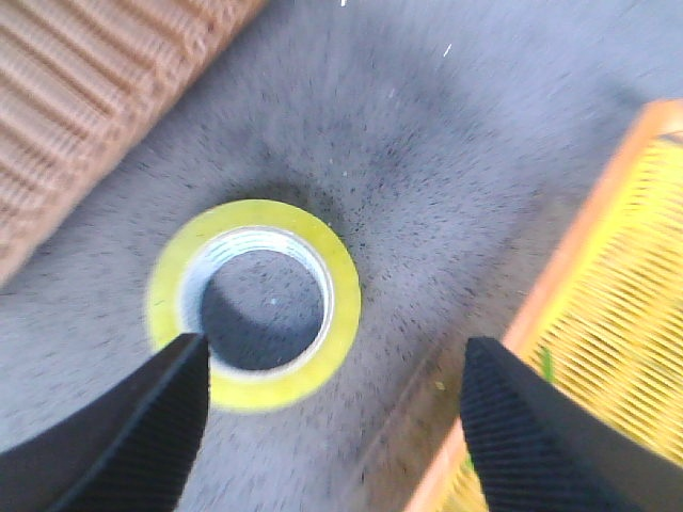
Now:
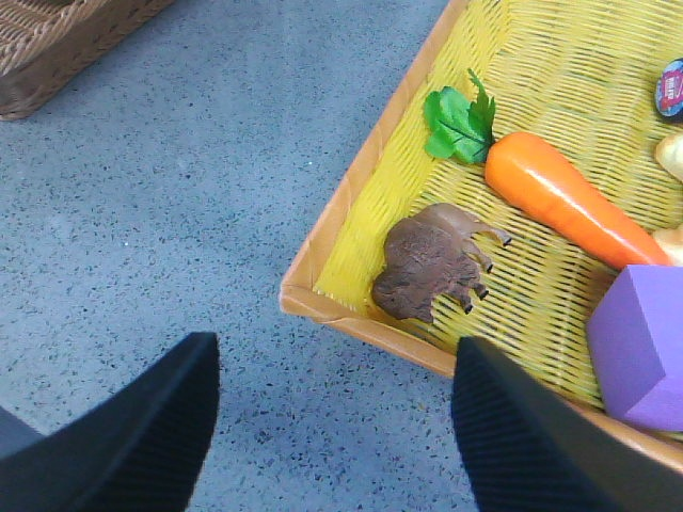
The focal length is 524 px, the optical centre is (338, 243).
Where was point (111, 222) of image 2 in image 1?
hidden
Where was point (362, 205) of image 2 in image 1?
out of view
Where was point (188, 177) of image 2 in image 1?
hidden
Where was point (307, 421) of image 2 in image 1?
out of view
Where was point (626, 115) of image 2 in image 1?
out of view
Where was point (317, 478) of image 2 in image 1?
out of view
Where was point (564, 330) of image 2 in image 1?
out of view
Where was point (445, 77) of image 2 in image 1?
hidden
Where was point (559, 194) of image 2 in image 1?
out of view
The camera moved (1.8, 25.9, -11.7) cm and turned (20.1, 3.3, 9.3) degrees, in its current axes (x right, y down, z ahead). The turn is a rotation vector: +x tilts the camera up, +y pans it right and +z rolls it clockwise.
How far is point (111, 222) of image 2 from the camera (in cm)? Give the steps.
In image 1: hidden, so can't triangulate
Estimated depth ≈ 33.2 cm
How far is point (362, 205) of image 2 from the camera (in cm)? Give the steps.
In image 1: out of view, so can't triangulate
Estimated depth ≈ 26.7 cm
